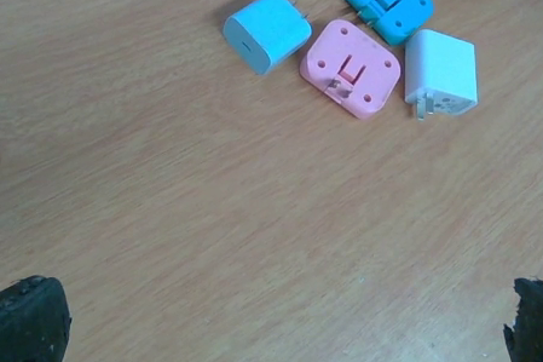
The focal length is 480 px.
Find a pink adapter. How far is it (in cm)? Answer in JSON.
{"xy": [348, 65], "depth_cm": 33.4}
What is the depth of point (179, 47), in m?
0.314
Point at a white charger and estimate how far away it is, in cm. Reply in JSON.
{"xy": [439, 59], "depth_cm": 34.7}
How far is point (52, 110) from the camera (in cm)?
27.4
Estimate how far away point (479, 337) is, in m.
0.312
